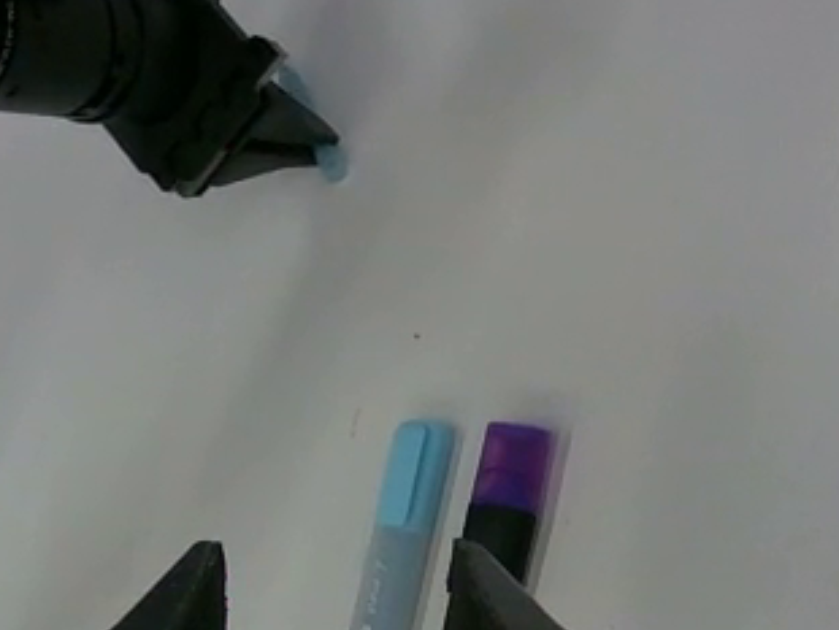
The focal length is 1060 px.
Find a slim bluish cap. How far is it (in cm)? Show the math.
Location: (418, 471)
Edge pixels: (404, 528), (428, 422)
Size in pixels = sqrt((428 - 404)^2 + (528 - 422)^2) = 109 px
Real size ≈ 4.3 cm
Distance from the camera = focal length * real size / size in pixels = 1060 * 4.3 / 109 = 41.8 cm
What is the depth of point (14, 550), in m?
0.557
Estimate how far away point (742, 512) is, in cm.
35.5
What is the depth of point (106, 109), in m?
0.407
